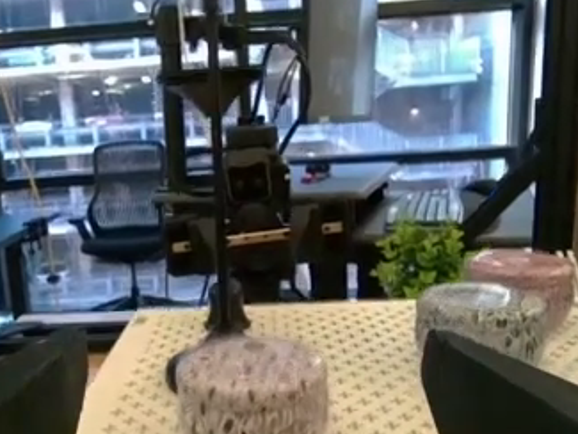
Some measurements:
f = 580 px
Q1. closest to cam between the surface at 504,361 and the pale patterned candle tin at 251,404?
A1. The surface at 504,361 is the nearer one.

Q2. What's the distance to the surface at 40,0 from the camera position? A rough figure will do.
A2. About 313 cm from the camera.

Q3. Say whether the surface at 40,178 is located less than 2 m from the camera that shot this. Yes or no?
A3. no

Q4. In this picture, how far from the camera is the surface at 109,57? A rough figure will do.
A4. It's 323 cm away.

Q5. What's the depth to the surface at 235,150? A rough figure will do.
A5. Approximately 62 cm.

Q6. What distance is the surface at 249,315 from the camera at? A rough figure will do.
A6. Maybe 42 cm.

